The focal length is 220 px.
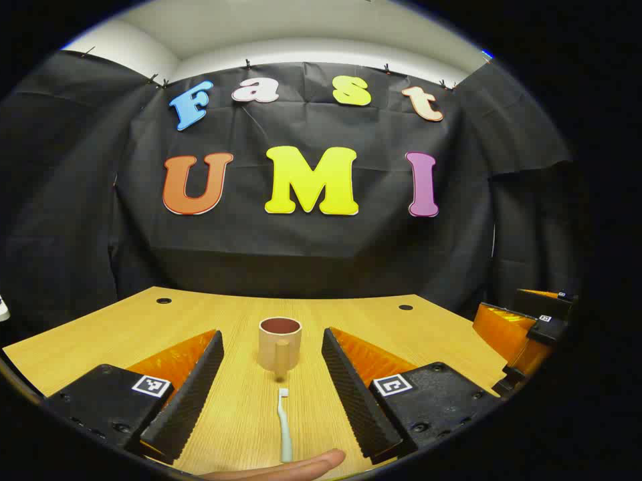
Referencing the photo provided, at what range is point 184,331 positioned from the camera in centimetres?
37.6

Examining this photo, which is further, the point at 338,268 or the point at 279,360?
the point at 338,268

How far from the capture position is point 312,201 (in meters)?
0.74

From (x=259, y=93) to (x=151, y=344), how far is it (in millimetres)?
1088

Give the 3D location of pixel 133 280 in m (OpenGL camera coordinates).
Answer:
(-0.747, -0.185, -0.603)

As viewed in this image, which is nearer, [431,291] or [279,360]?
[279,360]

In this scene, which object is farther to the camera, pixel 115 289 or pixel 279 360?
pixel 115 289

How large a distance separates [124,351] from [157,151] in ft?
2.82

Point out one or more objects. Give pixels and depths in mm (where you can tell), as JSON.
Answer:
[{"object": "beige cup", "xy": [279, 344], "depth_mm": 274}, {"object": "wooden desk", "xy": [118, 334], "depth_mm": 258}, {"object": "pale toothbrush", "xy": [284, 425]}]

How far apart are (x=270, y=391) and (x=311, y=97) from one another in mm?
1111

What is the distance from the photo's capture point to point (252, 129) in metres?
0.72

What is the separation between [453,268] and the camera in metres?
0.79

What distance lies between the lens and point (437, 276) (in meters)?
0.81

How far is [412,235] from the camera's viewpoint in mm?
796

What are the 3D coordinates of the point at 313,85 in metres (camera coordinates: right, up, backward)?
(0.018, 0.819, -0.752)

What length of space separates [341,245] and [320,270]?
0.12 m

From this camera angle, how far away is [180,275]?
2.158 ft

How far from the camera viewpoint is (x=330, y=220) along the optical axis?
75.7 cm
